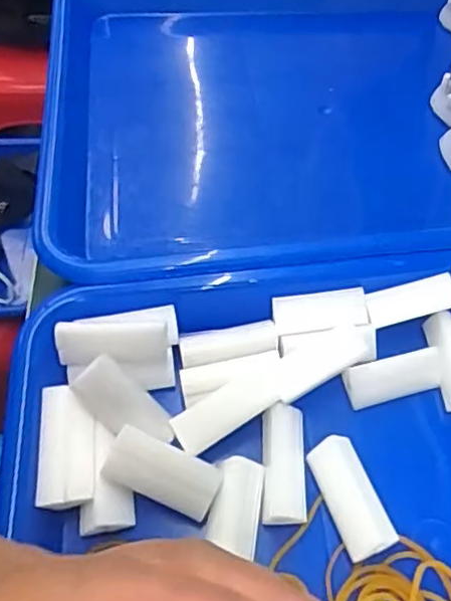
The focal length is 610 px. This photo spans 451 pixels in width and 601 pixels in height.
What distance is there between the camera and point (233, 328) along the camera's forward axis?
0.993 ft

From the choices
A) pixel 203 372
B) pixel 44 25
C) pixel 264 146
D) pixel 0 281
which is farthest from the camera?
pixel 44 25

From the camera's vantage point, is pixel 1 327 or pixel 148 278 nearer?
pixel 148 278

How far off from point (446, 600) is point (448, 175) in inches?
8.86

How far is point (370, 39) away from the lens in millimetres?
441

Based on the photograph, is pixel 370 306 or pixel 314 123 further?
pixel 314 123

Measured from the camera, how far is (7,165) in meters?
0.77

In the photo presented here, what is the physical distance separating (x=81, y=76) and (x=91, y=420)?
0.23 meters

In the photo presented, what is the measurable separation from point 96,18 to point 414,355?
0.31 meters

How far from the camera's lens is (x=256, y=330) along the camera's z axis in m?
0.30

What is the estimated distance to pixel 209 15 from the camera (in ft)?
1.39

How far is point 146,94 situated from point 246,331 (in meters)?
0.18

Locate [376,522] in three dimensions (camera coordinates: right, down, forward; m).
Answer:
(0.061, 0.087, 0.254)

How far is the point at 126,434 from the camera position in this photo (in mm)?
264

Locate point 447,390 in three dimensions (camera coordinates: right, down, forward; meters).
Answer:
(0.106, 0.042, 0.291)

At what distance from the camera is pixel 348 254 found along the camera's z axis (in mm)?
302

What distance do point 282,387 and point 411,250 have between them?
0.318 feet

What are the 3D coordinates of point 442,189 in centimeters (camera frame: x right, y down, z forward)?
(13.1, -6.6, 35.2)

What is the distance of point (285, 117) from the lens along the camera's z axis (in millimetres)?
376

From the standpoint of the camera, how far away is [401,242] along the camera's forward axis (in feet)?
1.00

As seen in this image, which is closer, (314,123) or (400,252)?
(400,252)

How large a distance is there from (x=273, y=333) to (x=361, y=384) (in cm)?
4.7

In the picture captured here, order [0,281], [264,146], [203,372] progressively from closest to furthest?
[203,372] < [264,146] < [0,281]
